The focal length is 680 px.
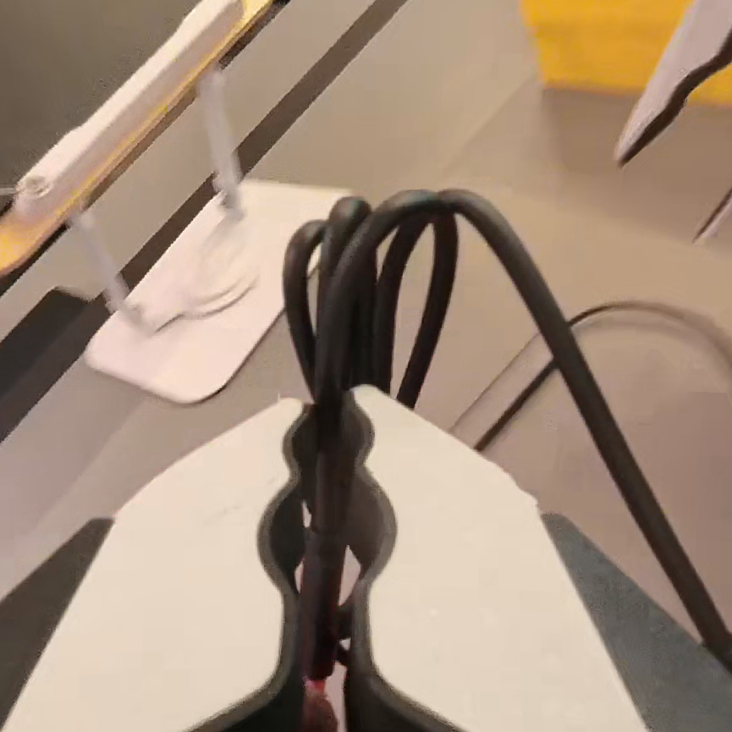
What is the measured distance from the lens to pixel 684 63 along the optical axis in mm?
285

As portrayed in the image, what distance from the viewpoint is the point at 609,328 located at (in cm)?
42.1

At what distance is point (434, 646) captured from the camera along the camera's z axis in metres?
0.07

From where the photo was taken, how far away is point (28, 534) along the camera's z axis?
18.50 inches

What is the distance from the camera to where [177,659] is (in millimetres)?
69

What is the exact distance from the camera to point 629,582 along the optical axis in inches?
3.25

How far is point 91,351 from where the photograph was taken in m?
0.58
